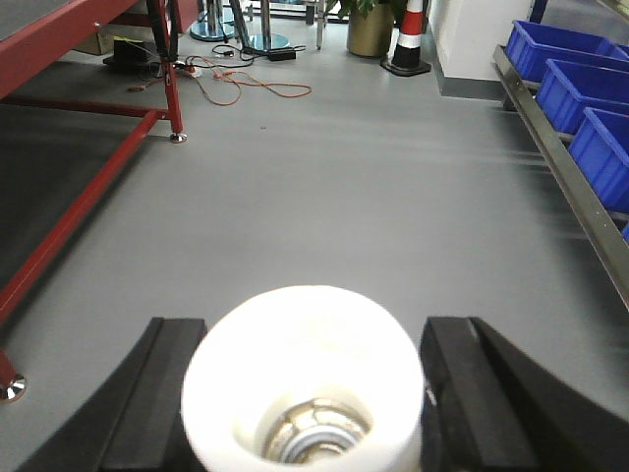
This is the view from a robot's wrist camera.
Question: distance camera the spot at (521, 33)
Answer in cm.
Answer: 208 centimeters

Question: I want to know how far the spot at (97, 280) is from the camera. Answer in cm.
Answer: 160 centimeters

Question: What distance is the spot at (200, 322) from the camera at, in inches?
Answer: 5 inches

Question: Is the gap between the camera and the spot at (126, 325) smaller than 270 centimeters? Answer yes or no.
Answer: yes

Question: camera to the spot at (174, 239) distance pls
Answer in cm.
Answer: 175 centimeters

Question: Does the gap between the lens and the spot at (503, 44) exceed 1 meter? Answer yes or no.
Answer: yes

